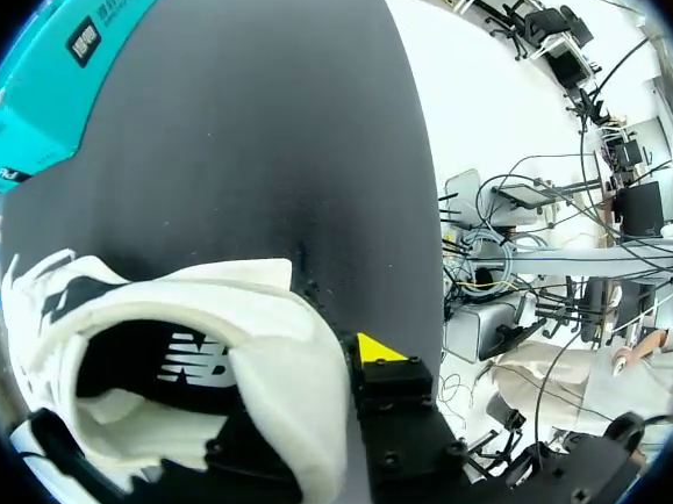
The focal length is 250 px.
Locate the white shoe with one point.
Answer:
[190, 359]

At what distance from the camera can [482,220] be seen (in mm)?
786

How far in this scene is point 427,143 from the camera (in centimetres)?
23.5

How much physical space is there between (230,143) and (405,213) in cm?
17.3

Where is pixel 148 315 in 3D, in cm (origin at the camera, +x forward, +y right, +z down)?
(6.4, -6.5, 2.2)

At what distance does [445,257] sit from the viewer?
960 millimetres

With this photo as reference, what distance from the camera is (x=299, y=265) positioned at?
20.1cm

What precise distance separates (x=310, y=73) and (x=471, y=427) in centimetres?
199.0

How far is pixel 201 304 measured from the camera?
0.069m

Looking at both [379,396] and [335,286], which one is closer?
[379,396]

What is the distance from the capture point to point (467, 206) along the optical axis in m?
0.814

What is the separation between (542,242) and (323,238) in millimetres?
1160

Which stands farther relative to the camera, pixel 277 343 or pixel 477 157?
pixel 477 157

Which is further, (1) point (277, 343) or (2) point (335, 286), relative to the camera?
(2) point (335, 286)

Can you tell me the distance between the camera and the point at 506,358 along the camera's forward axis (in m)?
1.016

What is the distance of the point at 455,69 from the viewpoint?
1.241m

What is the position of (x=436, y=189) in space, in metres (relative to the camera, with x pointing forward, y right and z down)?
(0.236, 0.105, -0.065)

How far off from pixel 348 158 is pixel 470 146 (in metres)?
1.380
